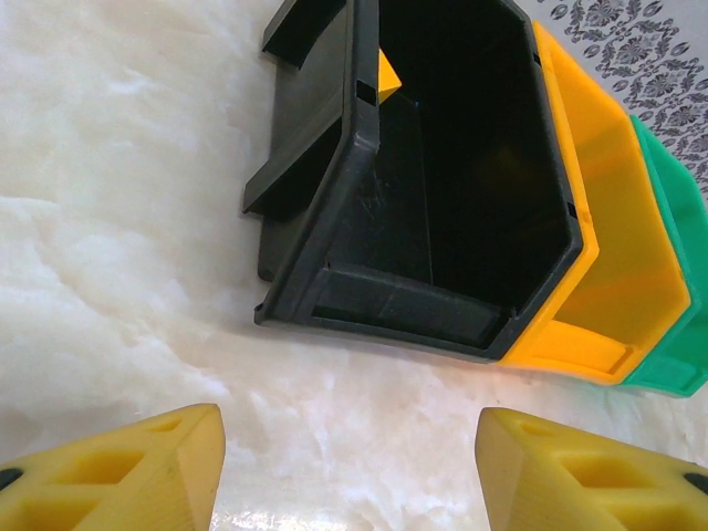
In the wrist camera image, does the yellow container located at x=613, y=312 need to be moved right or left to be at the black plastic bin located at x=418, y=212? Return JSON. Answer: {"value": "left"}
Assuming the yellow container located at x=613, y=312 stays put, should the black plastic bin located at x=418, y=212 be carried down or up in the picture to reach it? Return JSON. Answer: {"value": "down"}
